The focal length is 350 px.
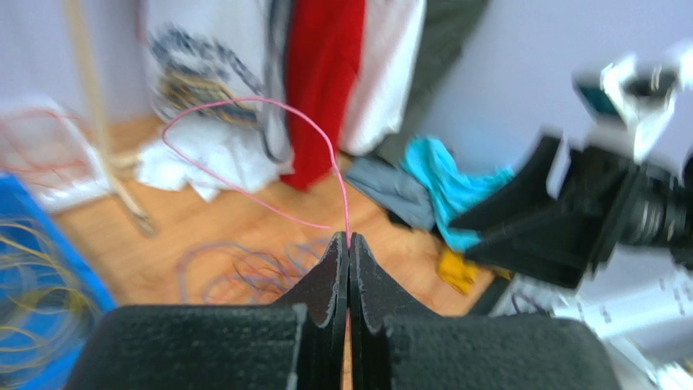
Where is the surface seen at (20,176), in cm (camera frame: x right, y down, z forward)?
(-51.6, -3.3, 54.1)

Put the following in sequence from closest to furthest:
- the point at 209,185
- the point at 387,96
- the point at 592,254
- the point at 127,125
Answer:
the point at 592,254 → the point at 387,96 → the point at 209,185 → the point at 127,125

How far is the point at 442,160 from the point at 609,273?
0.408 metres

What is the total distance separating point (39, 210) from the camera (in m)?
0.414

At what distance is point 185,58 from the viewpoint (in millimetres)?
481

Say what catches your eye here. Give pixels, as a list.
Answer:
- thin pink cable (255, 98)

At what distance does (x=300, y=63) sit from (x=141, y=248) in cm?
37.1

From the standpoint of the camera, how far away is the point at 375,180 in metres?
0.763

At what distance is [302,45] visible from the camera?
40.6 cm

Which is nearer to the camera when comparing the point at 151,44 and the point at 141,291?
the point at 141,291

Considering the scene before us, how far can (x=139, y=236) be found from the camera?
546 mm

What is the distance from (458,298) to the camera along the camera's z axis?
0.663 meters

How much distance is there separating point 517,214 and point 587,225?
74 millimetres

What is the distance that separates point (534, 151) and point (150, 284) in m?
0.521

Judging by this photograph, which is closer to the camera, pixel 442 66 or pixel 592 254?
pixel 592 254

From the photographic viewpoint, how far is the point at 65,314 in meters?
0.440

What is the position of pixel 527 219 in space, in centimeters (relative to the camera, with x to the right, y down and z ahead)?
(12.6, 1.5, 24.9)

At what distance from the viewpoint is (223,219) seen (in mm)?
614
